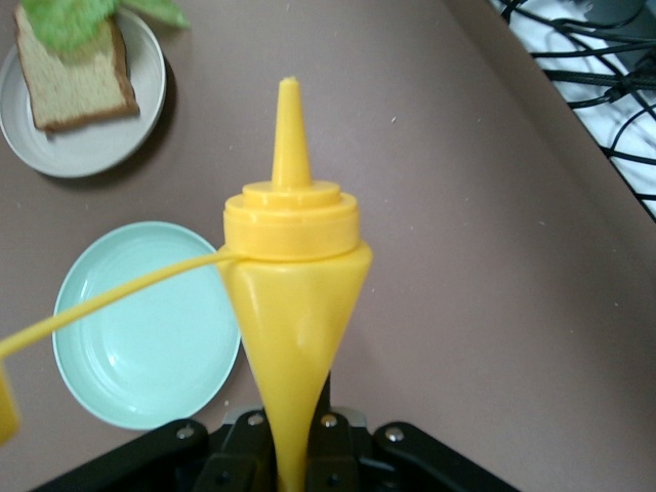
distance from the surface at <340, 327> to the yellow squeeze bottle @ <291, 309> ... 18 mm.
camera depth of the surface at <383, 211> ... 397 mm.
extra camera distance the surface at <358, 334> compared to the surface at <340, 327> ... 263 mm.
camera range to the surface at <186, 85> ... 444 mm.
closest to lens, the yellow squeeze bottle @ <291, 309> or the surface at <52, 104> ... The yellow squeeze bottle @ <291, 309>.
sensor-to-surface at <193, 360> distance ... 392 mm.
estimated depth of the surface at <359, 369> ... 378 mm.
